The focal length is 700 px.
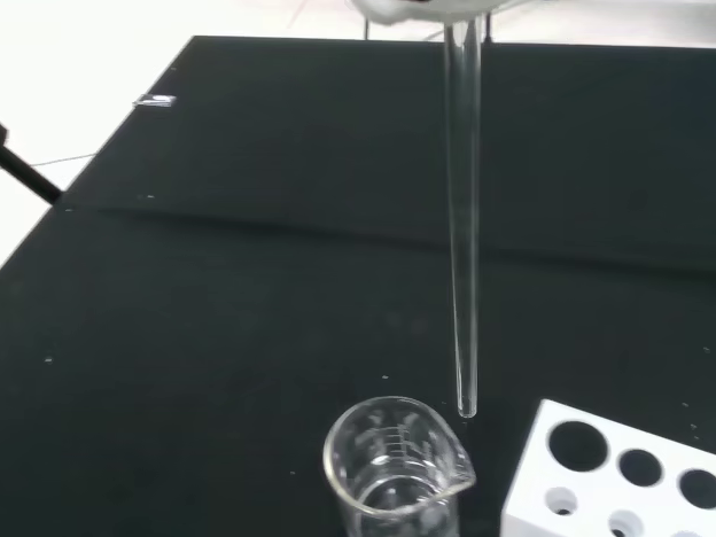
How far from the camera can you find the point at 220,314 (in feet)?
1.895

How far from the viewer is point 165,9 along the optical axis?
7.418ft

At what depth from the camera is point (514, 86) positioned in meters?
0.758

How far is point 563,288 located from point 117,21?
2076mm

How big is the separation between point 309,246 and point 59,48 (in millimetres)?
1863

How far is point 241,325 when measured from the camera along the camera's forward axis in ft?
1.862

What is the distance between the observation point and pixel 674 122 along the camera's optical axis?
26.97 inches

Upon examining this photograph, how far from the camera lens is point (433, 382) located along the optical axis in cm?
50.9

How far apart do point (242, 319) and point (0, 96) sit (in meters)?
1.758

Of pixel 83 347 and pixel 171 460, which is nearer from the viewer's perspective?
pixel 171 460

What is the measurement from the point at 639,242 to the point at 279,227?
1.020 ft

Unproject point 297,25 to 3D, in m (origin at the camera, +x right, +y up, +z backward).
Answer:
(-0.184, 0.742, -2.151)

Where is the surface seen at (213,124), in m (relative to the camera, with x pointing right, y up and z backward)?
(-0.158, 0.159, -0.774)

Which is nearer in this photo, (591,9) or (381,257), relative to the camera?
(381,257)

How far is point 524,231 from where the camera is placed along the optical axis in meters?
0.605

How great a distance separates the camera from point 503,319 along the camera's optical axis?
541 millimetres

